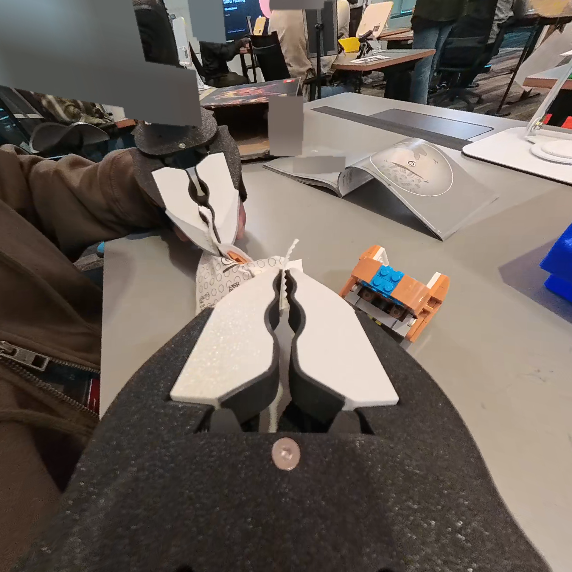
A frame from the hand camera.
Depth estimate for the spot at pixel column 250, row 75, please. Report lengths in cm. Leave out the unit. 389.9
Depth estimate for the open booklet at column 402, row 182, please. Report lengths in cm. Leave out the unit. 28.5
Depth estimate for the spot at pixel column 174, row 26, please. Report lengths in cm. Leave out the unit. 164.4
